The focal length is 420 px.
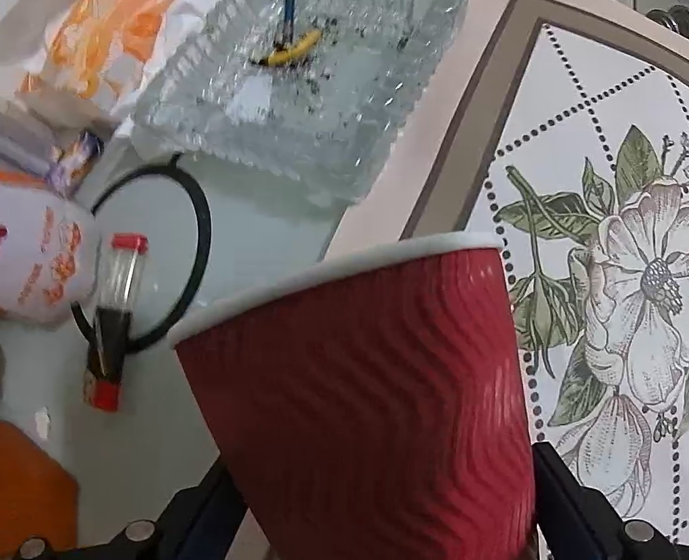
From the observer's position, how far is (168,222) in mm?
196

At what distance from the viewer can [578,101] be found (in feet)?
0.531

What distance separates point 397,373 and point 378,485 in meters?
0.022

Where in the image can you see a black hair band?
(183, 254)

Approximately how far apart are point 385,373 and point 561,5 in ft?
0.783

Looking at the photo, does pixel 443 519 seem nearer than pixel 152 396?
Yes

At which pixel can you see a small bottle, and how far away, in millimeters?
[115,315], 179 millimeters

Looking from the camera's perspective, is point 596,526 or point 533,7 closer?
point 596,526

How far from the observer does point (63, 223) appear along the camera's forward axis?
0.161 meters

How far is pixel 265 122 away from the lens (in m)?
0.182

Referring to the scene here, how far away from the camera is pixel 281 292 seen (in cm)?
7.2

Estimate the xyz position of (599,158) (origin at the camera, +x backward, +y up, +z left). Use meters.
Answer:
(-0.154, 0.058, -0.111)

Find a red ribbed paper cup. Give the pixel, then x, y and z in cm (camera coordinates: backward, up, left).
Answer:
(378, 450), at (-6.9, -3.0, -0.6)

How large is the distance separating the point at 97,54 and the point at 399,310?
231mm

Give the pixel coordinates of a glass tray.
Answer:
(304, 72)

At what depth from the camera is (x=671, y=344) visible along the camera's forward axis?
0.426 ft

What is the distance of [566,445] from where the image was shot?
131 mm

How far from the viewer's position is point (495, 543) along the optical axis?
0.073 meters

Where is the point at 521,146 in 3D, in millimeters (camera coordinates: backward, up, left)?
(-162, 60, -75)

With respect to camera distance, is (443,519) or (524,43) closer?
(443,519)

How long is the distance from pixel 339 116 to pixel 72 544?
0.264m
